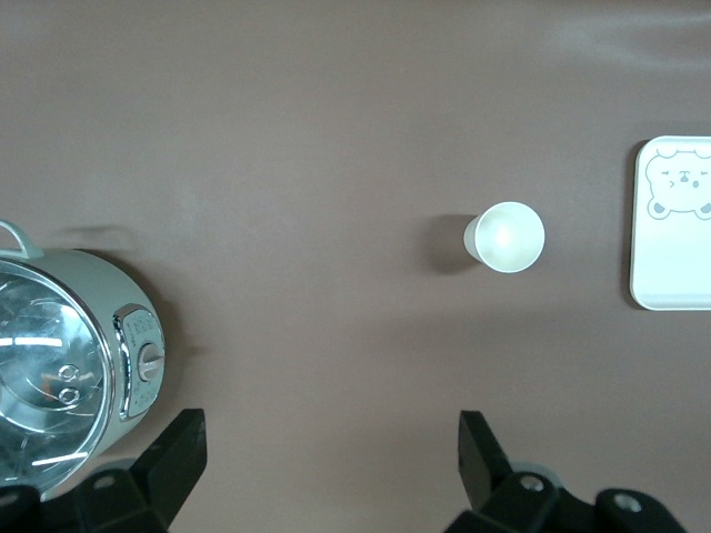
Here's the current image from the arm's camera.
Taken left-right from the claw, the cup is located 7.3 in to the right.
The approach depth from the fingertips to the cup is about 14.1 in.
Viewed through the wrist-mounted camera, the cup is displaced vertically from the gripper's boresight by 2.8 in up.
